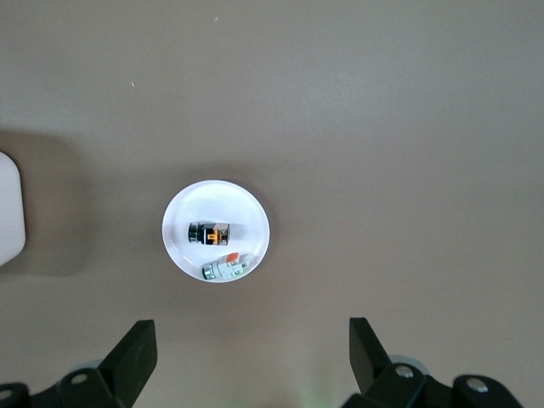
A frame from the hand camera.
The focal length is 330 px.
1. Is the orange switch seen at 211,232 beyond where the jaws end up after a 20 cm advance along their pointing direction?
yes
2. aim check on the orange switch seen at 211,232, tolerance 4 cm
no
